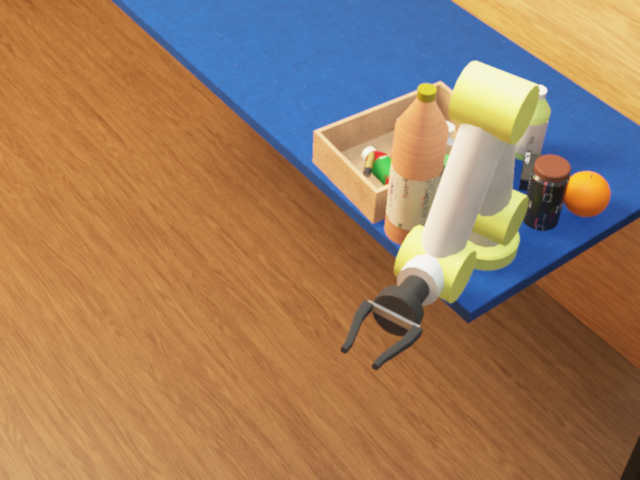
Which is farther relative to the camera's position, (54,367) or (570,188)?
(54,367)

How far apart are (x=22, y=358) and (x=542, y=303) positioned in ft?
4.222

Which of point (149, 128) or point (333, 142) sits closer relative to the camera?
point (333, 142)

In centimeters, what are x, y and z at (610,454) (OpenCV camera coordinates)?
(64.9, 47.9, 228.7)

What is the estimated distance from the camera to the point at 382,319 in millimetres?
1554

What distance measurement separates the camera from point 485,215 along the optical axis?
1.697 metres

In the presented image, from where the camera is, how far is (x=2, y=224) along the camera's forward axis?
273.8cm

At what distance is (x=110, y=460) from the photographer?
2237mm

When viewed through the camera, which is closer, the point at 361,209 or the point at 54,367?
the point at 361,209

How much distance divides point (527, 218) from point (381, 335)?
0.762 meters

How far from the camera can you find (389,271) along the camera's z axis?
2660 mm

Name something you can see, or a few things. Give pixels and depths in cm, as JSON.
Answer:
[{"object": "bottle", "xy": [415, 164], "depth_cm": 166.8}]

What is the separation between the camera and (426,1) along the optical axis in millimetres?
2364

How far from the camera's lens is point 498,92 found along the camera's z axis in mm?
1455

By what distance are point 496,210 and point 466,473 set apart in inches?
31.13

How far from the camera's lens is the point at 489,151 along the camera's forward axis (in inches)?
59.31

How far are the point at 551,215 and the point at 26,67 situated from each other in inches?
79.46

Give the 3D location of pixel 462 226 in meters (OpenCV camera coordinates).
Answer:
(0.219, -0.021, 1.576)
